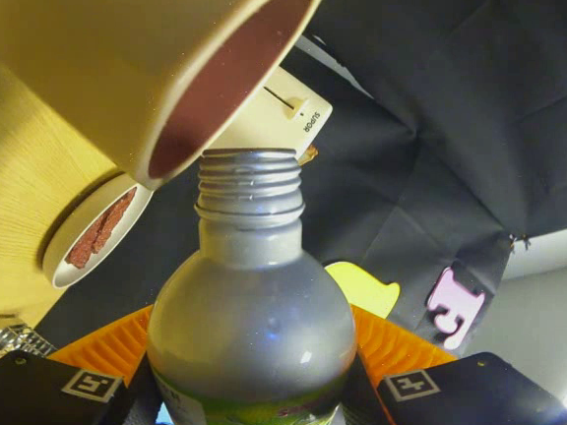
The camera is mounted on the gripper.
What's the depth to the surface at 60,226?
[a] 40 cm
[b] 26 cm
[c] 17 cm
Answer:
b
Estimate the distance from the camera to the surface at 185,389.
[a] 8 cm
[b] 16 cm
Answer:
a
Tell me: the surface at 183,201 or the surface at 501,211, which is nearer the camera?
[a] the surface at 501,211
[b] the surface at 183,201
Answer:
b
